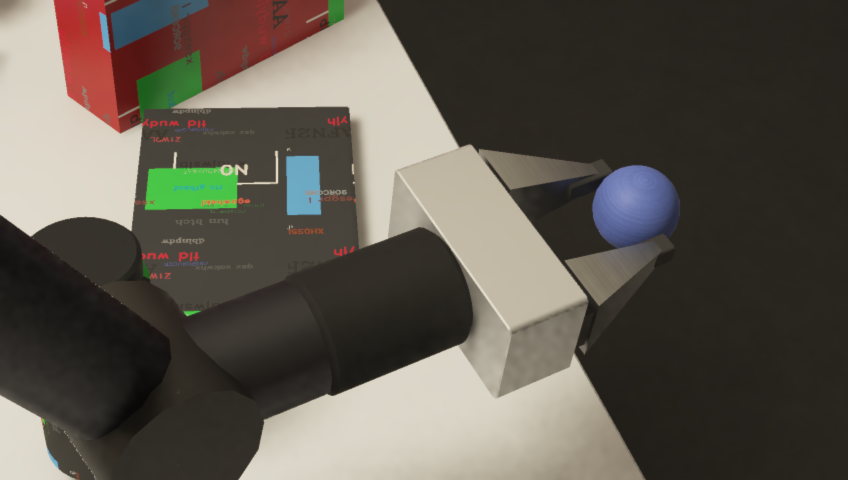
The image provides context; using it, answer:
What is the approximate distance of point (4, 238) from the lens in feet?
1.52

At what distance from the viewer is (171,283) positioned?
2.789ft

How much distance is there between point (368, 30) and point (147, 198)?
0.25m

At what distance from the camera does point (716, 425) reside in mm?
1950

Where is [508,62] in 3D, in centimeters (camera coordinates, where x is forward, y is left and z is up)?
(256.8, -14.8, 31.1)

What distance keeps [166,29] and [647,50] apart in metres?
1.76

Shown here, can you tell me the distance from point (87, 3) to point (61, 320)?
0.48 metres

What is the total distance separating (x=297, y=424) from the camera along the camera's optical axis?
2.600 feet

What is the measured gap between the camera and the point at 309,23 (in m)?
1.06

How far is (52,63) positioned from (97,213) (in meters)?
0.17

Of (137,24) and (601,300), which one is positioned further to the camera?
(137,24)

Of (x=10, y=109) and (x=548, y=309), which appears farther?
(x=10, y=109)

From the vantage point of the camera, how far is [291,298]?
59.0 centimetres

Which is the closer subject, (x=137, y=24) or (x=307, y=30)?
(x=137, y=24)

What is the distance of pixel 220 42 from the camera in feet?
3.29

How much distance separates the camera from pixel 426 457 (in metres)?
0.78

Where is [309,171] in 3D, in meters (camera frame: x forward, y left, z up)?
(0.933, 0.073, 0.044)
